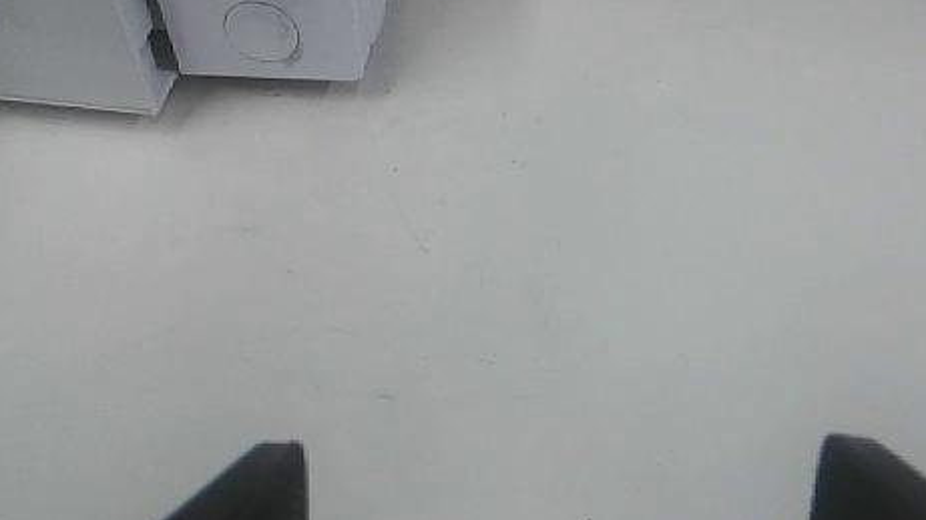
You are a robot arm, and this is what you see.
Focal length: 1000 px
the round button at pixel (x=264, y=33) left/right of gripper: Left
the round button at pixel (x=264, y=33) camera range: 49 cm
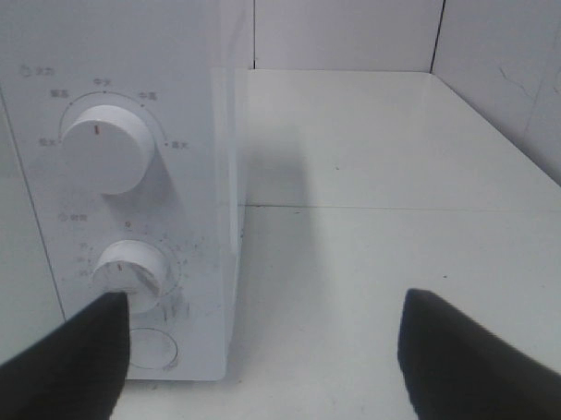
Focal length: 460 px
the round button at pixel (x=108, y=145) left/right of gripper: Left
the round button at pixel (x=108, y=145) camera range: 20 cm
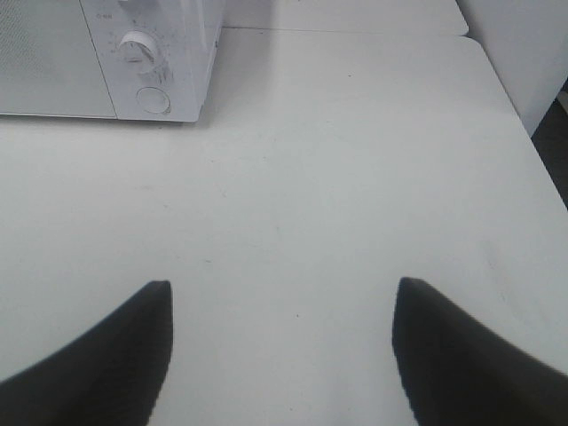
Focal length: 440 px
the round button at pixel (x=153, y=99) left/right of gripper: Left
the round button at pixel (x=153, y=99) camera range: 49 cm
